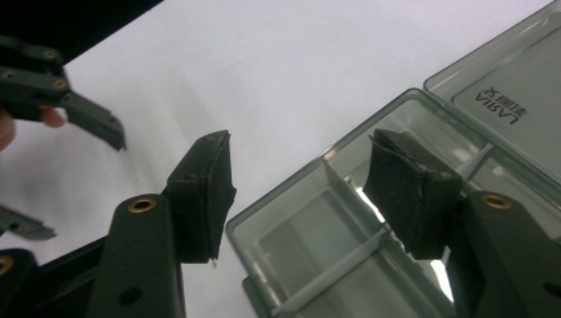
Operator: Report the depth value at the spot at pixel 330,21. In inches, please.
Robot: 10.1 inches
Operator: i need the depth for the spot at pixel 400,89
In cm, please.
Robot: 20.5 centimeters
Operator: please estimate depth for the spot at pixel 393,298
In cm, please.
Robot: 15.0 centimeters
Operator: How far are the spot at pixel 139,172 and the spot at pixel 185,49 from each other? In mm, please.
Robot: 140 millimeters
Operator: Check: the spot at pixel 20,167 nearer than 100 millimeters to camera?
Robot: Nope
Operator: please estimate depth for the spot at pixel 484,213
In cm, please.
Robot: 6.6 centimeters
